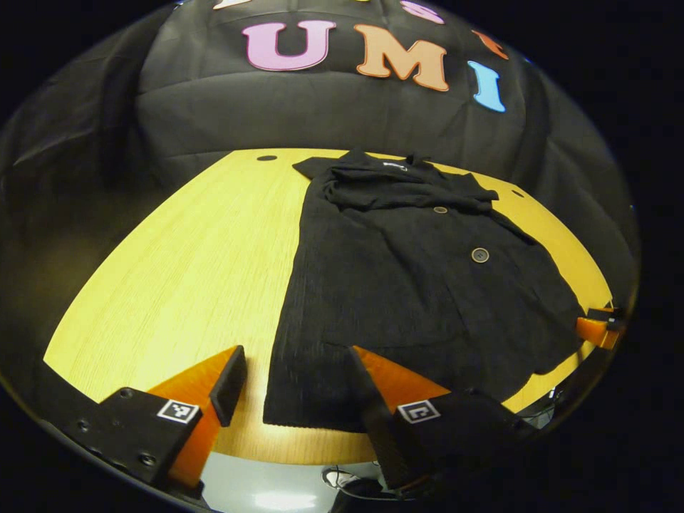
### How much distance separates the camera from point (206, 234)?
0.221 metres

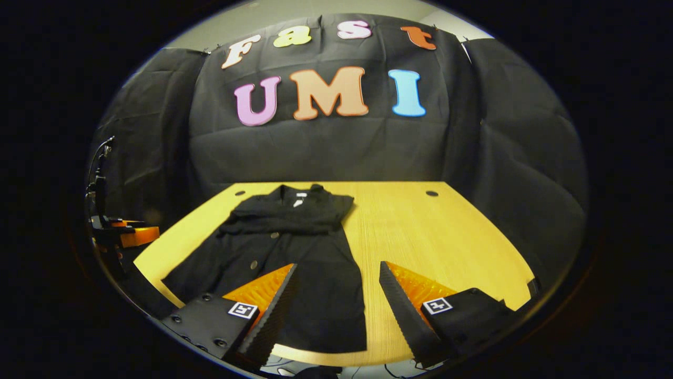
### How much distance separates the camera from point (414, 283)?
0.100 metres

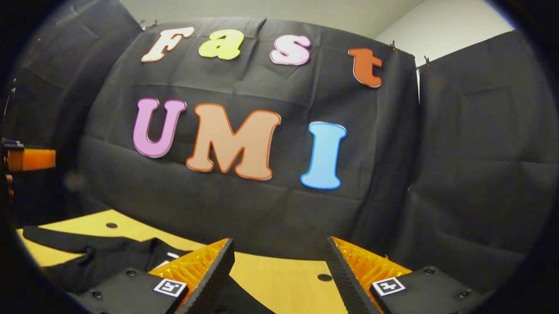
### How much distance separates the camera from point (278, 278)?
0.517 metres

